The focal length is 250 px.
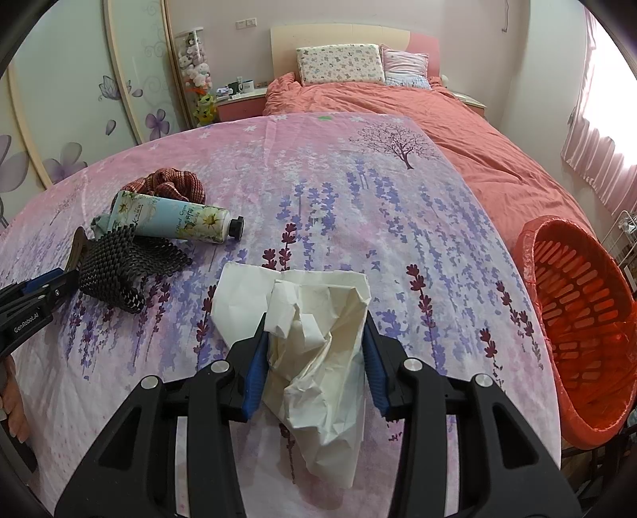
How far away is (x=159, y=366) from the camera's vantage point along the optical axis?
108mm

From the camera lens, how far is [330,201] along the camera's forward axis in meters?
0.191

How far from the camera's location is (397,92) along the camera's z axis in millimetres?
1365

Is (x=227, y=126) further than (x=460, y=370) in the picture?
Yes

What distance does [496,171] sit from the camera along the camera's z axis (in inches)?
28.52

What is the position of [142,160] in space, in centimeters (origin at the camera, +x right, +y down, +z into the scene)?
(-27.8, -15.6, 29.0)

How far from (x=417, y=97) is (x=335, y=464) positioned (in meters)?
1.857

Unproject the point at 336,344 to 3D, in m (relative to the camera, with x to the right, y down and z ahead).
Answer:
(0.007, 0.034, 0.094)

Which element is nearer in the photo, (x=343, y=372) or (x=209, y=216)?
(x=343, y=372)

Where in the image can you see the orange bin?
(577, 318)

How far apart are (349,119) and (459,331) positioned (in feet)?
1.043

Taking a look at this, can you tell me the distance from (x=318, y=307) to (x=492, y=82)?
3.066 meters

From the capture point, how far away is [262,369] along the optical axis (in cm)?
8.4

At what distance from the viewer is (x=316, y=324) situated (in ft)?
0.305

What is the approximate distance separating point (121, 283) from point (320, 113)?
0.348 metres

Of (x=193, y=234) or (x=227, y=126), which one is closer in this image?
(x=193, y=234)

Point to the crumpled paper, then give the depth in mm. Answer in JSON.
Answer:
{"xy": [314, 339], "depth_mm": 89}

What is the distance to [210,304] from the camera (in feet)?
0.443

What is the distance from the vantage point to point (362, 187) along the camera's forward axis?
0.203 metres
